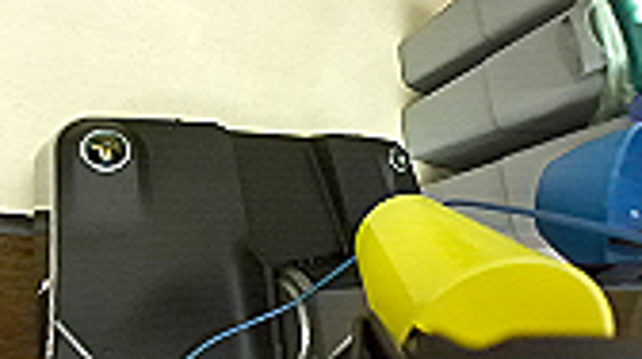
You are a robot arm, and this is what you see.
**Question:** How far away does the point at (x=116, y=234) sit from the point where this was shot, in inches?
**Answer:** 16.2in

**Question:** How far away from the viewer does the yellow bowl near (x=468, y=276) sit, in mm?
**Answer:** 144mm

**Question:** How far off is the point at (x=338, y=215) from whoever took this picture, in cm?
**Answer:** 62.8cm

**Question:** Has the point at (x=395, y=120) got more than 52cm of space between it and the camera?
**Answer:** yep

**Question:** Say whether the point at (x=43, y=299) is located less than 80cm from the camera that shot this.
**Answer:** yep

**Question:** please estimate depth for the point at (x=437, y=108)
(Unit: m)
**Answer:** 1.026m

